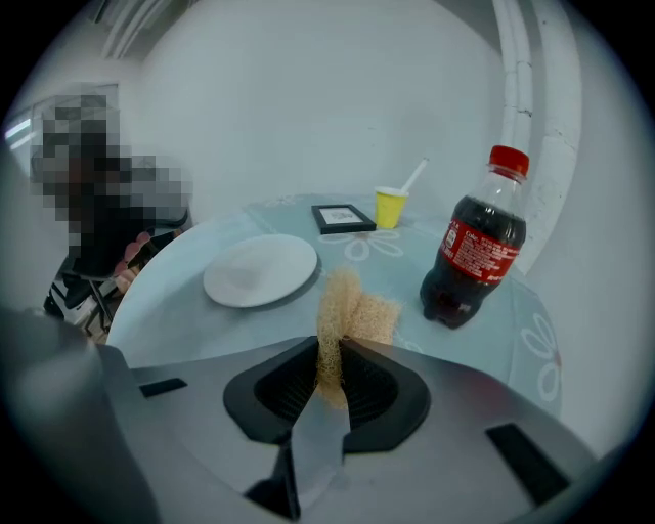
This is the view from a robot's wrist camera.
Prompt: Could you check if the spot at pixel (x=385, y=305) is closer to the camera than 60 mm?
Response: No.

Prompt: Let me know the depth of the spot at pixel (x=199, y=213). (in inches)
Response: 44.5 in.

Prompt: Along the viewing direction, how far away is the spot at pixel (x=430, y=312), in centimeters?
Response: 13.3 cm.

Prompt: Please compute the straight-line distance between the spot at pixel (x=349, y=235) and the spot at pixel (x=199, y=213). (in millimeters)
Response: 1532 mm.

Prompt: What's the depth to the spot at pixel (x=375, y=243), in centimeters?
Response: 26.3 cm.

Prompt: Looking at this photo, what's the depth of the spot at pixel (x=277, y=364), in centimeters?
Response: 6.6 cm.

